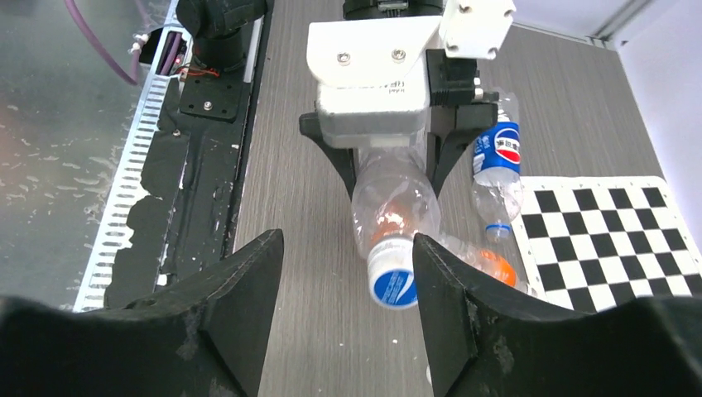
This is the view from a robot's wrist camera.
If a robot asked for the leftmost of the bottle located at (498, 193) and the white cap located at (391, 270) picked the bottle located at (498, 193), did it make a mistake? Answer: yes
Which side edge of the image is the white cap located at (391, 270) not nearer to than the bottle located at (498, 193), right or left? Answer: right
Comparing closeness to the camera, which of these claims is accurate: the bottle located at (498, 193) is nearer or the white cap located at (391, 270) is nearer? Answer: the white cap is nearer
